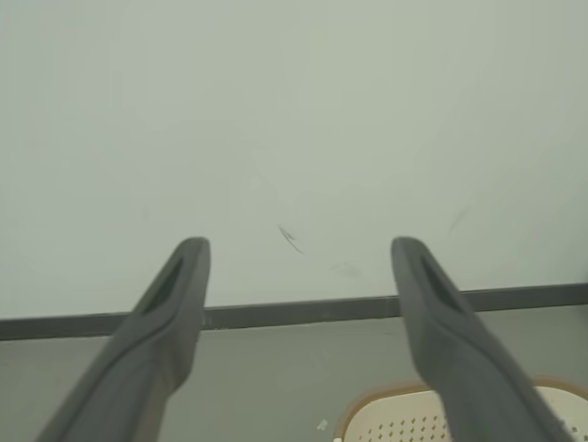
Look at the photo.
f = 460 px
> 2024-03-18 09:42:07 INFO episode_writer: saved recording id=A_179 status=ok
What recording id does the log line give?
A_179
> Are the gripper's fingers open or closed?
The gripper is open, with a wide gap between its two fingers.
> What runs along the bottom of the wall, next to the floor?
A dark grey baseboard runs along the bottom of the wall.
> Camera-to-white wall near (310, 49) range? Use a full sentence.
Measured from the camera, the white wall near (310, 49) is 21.3 in away.
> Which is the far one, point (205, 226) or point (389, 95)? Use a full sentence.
Seen from the camera, of point (205, 226) and point (389, 95) the further one is point (205, 226).
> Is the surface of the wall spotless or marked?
The wall is marked with a few dark scuffs.
